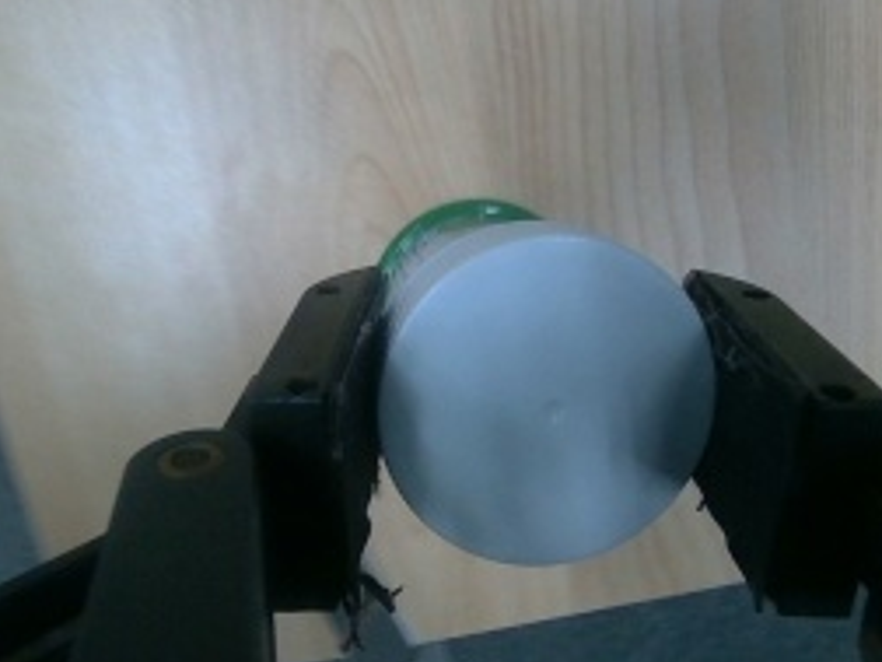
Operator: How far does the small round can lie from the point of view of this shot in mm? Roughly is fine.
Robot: 86
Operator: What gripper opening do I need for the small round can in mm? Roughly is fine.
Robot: 38
